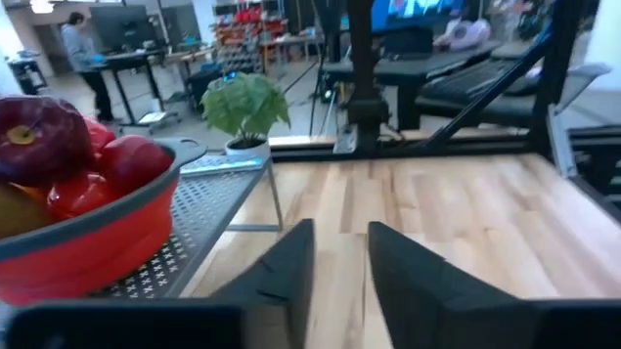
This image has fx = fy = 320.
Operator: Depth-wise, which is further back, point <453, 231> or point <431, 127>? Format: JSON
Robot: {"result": "point <431, 127>"}
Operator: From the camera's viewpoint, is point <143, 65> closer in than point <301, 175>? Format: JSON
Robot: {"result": false}
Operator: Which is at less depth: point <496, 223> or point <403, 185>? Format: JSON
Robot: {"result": "point <496, 223>"}
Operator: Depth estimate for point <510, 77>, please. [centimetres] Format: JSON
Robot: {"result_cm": 62}
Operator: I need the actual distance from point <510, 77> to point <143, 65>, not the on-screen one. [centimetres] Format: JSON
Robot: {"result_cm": 430}
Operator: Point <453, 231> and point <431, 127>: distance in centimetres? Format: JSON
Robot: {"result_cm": 55}
